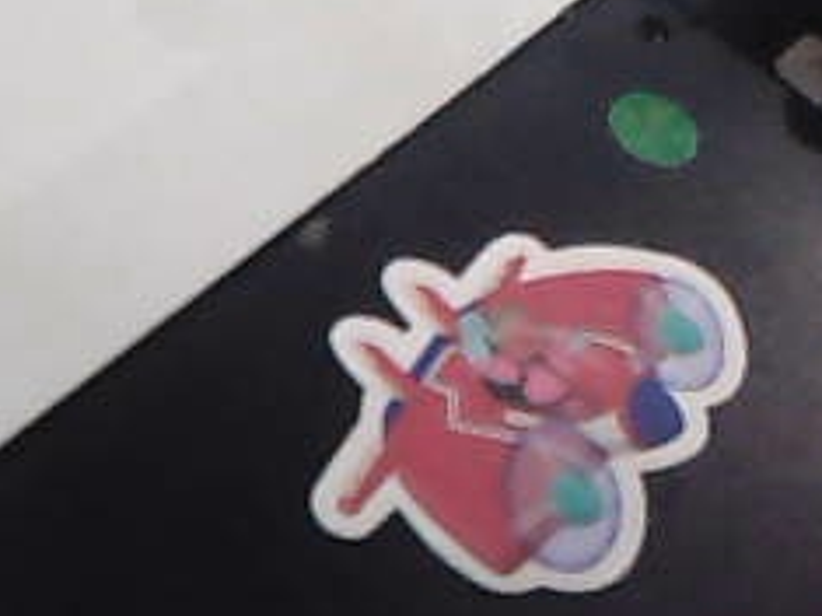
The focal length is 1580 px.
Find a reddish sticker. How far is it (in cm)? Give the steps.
Pixel: (536, 379)
Endpoints: (364, 394), (704, 437)
Size in the image = √((704 − 364)² + (437 − 394)²) = 343 px
Real size ≈ 3.4 cm
Distance = focal length × real size / size in the image = 1580 × 3.4 / 343 = 15.7 cm
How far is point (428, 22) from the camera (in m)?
0.21
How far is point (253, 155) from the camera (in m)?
0.19
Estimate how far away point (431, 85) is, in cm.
20.8
